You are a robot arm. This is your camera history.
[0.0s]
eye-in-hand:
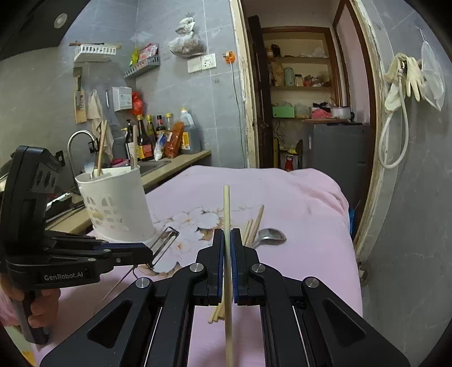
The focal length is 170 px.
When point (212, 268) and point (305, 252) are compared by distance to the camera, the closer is point (212, 268).
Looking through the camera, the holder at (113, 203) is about 20.9 centimetres away.
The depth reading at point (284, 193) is 37.7 centimetres.
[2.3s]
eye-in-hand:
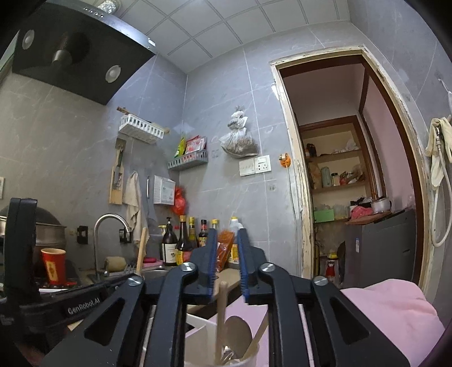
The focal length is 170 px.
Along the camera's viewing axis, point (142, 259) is 21.8 centimetres out.
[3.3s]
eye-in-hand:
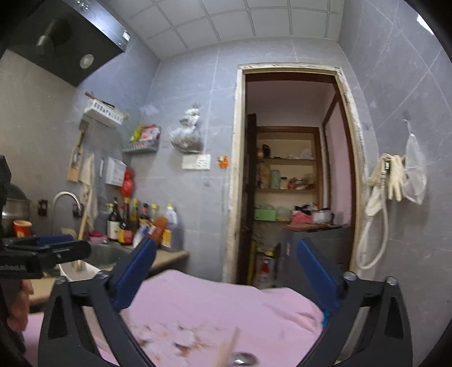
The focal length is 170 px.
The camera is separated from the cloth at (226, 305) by 37.6 centimetres.
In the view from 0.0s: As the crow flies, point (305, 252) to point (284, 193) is 18.6 centimetres.
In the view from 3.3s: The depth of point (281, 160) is 214.8 centimetres.
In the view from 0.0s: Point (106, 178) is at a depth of 19.4 centimetres.
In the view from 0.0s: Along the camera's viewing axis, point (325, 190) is 34.1 centimetres out.
